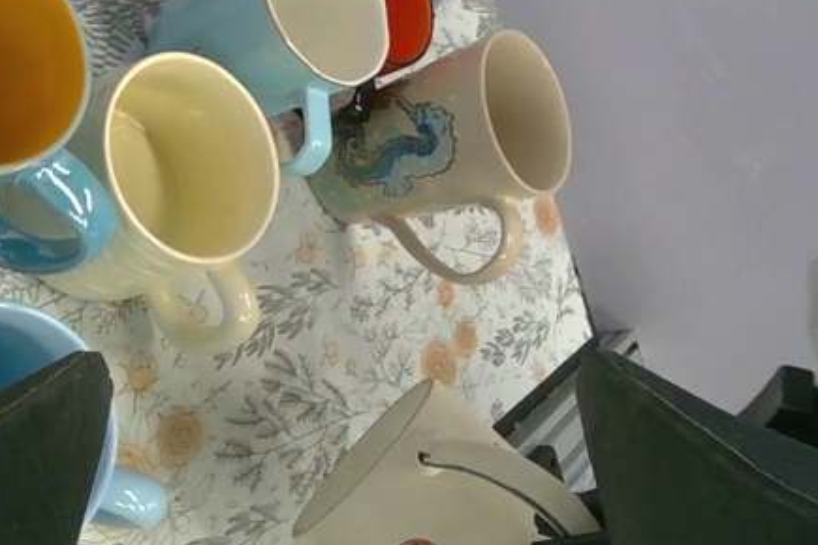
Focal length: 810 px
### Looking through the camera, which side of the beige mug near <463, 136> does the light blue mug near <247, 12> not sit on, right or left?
Right.

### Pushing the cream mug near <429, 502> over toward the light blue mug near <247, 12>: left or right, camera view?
Left.

